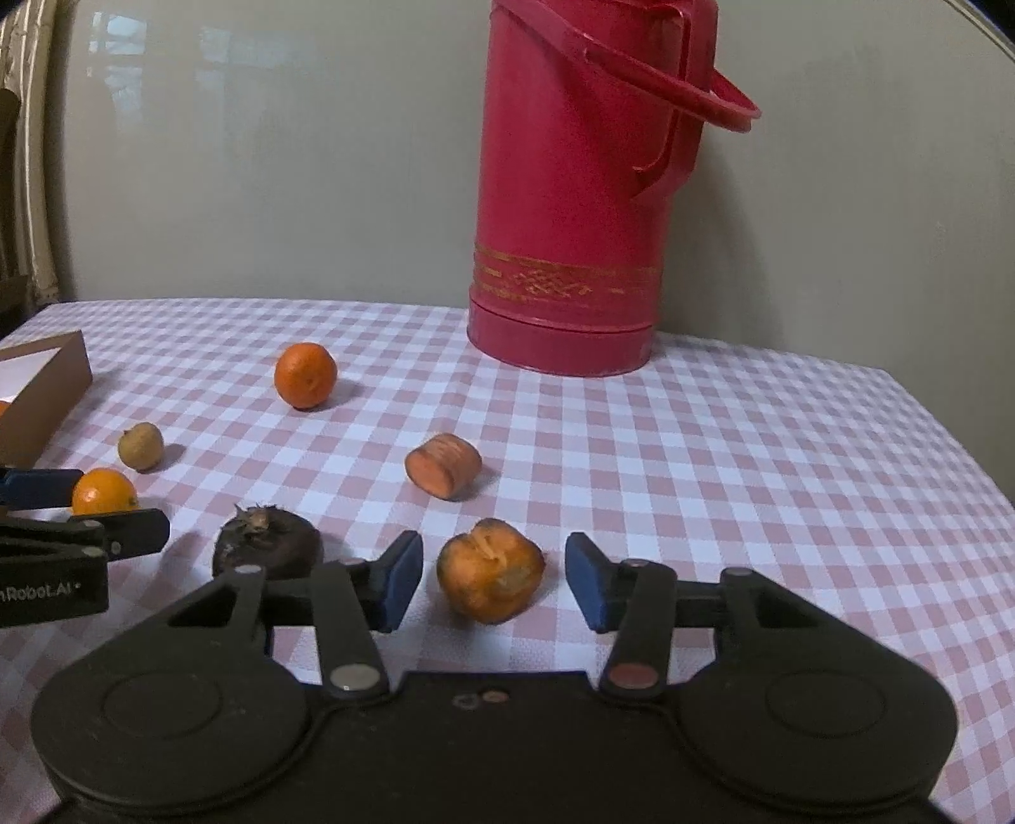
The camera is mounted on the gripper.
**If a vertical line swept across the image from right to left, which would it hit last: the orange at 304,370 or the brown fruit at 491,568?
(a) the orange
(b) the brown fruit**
(a)

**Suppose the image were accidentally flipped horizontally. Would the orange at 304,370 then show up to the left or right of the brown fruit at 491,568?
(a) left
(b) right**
(b)

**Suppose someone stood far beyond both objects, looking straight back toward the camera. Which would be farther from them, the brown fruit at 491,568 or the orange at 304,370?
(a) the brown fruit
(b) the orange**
(a)

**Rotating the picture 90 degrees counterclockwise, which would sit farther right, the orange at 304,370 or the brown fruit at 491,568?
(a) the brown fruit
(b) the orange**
(a)

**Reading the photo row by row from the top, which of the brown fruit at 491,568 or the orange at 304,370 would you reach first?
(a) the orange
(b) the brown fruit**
(a)

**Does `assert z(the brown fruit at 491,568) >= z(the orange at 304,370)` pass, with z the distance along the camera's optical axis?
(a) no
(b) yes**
(a)

